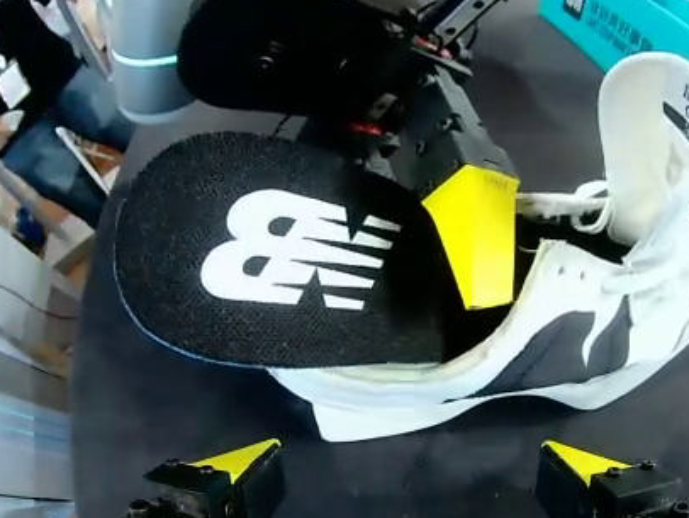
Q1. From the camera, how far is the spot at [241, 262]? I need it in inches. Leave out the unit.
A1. 3.0

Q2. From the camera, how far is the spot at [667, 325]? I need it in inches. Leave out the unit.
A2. 4.9

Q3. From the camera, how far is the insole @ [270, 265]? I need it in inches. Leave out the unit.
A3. 3.1

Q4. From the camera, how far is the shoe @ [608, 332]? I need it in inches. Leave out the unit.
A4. 4.6

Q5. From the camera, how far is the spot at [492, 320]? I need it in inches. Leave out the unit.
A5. 4.3

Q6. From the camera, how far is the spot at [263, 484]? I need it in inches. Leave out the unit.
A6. 3.4

